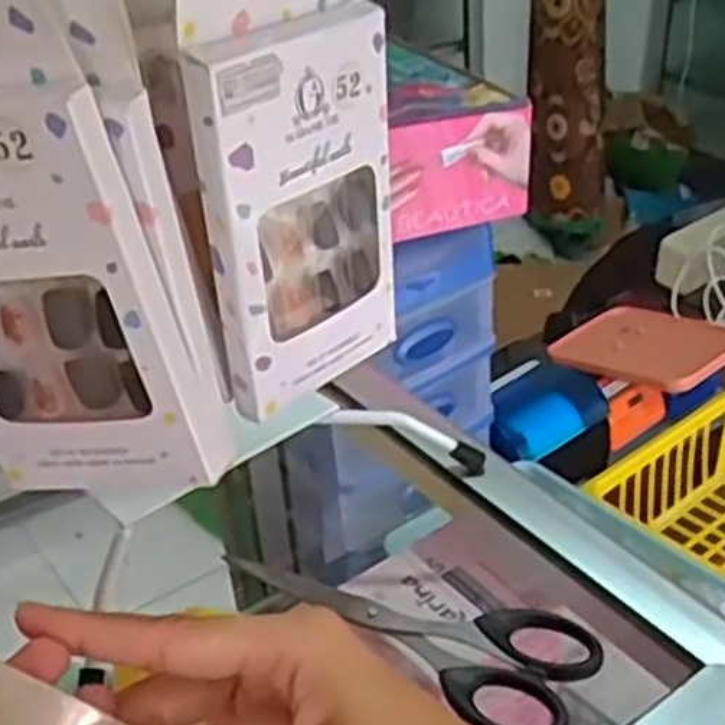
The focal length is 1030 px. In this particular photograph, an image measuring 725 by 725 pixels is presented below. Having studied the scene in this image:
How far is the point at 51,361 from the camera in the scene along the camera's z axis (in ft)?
1.021

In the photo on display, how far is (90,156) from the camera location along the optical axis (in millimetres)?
270

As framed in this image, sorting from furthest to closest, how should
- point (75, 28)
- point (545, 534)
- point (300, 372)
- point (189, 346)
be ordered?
point (545, 534), point (300, 372), point (189, 346), point (75, 28)

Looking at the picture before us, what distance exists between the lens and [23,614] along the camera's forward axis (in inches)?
11.46

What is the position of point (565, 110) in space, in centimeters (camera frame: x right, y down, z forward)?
(48.6, -59.4, 249.3)

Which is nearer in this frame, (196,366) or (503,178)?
(196,366)

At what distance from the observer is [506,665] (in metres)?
0.370

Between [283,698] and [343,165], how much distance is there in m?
0.166

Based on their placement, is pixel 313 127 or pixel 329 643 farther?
pixel 313 127

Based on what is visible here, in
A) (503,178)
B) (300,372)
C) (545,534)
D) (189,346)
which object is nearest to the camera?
(189,346)

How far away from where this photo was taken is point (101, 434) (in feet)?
1.047

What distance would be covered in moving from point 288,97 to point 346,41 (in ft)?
0.086

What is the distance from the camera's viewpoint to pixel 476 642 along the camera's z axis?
1.228 ft

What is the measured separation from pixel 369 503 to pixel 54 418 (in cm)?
35.2

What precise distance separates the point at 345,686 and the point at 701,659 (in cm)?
16.3

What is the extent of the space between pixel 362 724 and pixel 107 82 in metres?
0.179

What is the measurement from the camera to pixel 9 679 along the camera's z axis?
0.889 ft

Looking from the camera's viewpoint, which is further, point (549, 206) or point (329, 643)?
point (549, 206)

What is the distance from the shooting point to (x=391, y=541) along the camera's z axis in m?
0.647

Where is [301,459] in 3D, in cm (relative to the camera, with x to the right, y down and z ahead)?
(-4.0, 6.5, 69.6)

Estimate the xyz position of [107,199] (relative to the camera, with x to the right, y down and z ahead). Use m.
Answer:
(-0.063, -0.040, 0.275)

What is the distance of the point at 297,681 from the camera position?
0.278 meters

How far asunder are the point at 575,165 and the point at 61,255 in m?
2.369
